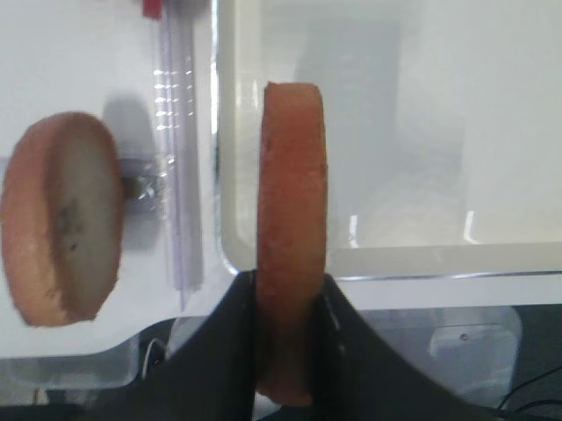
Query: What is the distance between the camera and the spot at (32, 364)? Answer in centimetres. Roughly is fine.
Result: 29
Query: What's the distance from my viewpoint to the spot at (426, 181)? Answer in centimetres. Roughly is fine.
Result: 26
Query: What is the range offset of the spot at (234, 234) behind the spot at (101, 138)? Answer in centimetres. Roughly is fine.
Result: 6
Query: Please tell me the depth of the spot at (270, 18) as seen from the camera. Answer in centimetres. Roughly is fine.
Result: 23
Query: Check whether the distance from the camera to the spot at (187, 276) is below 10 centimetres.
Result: No
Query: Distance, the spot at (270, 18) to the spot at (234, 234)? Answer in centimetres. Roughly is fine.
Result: 13
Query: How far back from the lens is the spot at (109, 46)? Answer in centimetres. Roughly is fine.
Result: 23
